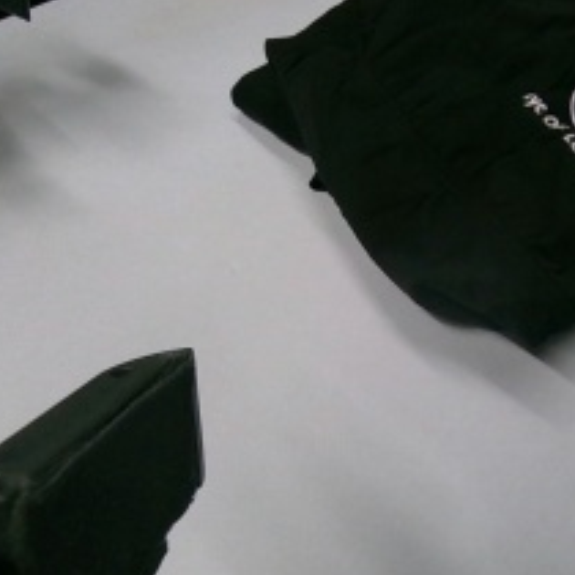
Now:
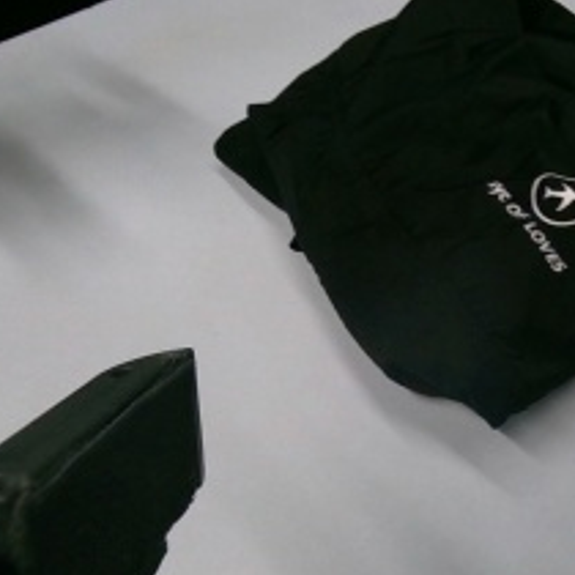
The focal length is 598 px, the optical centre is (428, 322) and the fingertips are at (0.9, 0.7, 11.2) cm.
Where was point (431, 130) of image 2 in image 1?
[459, 49]
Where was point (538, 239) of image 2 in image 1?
out of view
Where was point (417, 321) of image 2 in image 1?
[446, 238]
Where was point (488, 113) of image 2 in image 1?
[521, 30]
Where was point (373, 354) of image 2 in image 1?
[398, 278]
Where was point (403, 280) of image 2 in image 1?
[431, 199]
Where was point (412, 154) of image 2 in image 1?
[439, 75]
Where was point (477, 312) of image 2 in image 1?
[512, 226]
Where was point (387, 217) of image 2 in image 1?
[413, 137]
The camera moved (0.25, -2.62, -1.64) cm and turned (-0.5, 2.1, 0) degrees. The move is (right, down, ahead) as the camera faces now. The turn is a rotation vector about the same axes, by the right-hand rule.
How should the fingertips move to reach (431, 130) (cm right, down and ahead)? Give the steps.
Same point in image 1: (459, 49)
Lens distortion: small
Without the rotation = (459, 49) rotated by (0.5, -2.1, 0) degrees = (437, 43)
Parallax in y = 43 - 130 = -87 px
Pixels from centre = 43 - 322 = -279 px
Depth = (focal length * move down - pixels from centre * move ahead) / parallax = (598 * (-2.62) - (-279) * (-1.64)) / (-87) = (-1566.76 - 457.56) / (-87) = -2024.32 / (-87) = 23.3 cm
Right of the camera = (x - centre x) * depth / focal length = (431 - 428) * 23.3 / 598 = 0.1 cm
Down from the camera = (y - centre y) * depth / focal length = (130 - 322) * 23.3 / 598 = -7.5 cm
From the fingertips = (right, down, depth) - fingertips = (0.1, -7.5, 23.3) - (0.9, 0.7, 11.2) = (-0.8, -8.2, 12.1) cm
Is that point where the fingertips would close? no
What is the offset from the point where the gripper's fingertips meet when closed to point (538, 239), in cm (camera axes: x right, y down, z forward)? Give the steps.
Same point in image 1: out of view, so can't triangulate
Depth: about 20.0 cm
Right of the camera = (x - centre x) * depth / focal length = (538 - 428) * 20.0 / 598 = 3.7 cm
Down from the camera = (y - centre y) * depth / focal length = (239 - 322) * 20.0 / 598 = -2.8 cm
From the fingertips = (right, down, depth) - fingertips = (3.7, -2.8, 20.0) - (0.9, 0.7, 11.2) = (2.8, -3.5, 8.8) cm
Is that point where the fingertips would close? no
